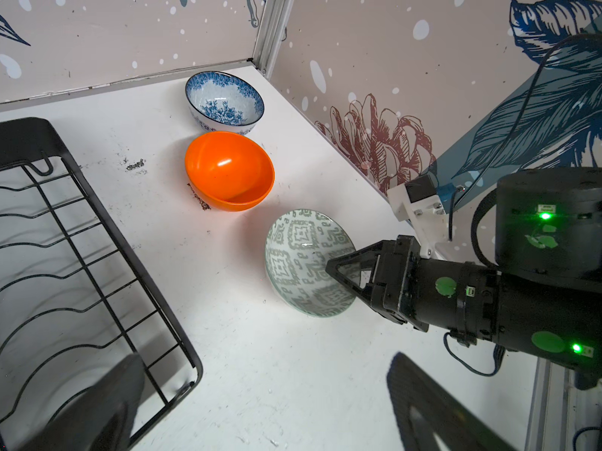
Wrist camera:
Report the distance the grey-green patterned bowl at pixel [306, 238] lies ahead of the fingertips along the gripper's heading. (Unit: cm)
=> 22.9
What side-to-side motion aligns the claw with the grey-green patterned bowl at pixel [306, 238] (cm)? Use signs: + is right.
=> +5.7
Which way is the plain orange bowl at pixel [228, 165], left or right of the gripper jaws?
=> left
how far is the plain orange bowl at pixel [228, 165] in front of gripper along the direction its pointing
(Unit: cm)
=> 28.8
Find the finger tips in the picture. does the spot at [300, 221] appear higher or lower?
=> higher
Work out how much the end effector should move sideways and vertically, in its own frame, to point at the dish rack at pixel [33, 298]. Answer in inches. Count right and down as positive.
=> -8.4, +3.1
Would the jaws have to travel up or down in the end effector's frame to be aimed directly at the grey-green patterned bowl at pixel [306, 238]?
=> down
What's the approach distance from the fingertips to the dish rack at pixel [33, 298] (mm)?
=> 117
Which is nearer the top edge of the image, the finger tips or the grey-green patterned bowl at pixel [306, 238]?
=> the grey-green patterned bowl at pixel [306, 238]
